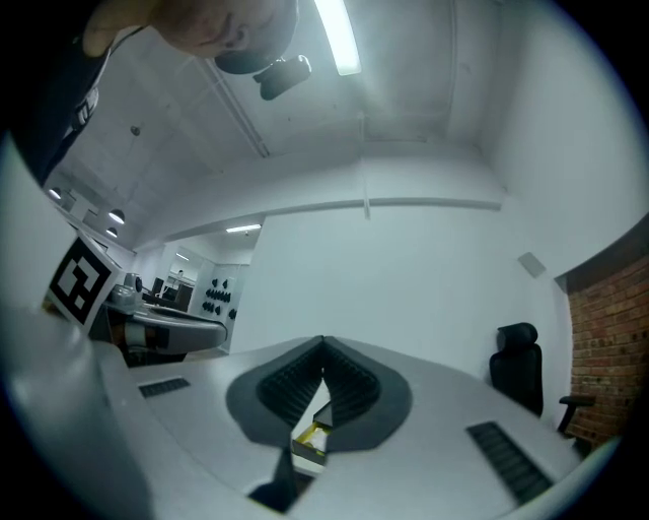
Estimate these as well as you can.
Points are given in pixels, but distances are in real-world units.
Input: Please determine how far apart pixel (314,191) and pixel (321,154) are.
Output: 29.1 inches
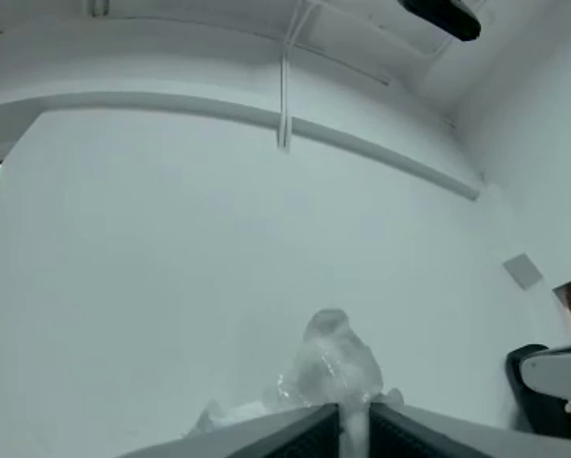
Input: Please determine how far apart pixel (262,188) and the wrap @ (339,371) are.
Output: 27.9 inches
